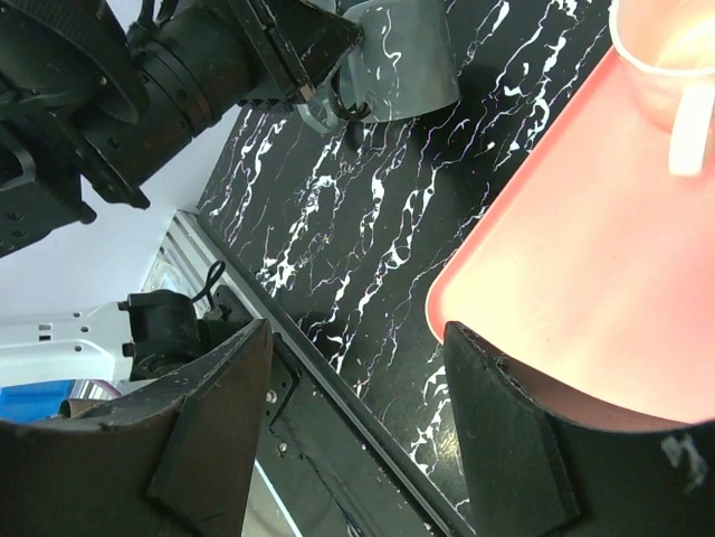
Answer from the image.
### Suppose the photo fades out column by column, beginning on the left. Is the pink tray at [584, 273] gone before the middle of the picture?
No.

### If I flick the white mug handle sideways toward whichever left-or-right border of the image is farthest, does it go right or left?
Left.

### Would the left arm have the shorter reach to the pink tray at [584, 273], if arms stood at the photo's left and right edges?
No.

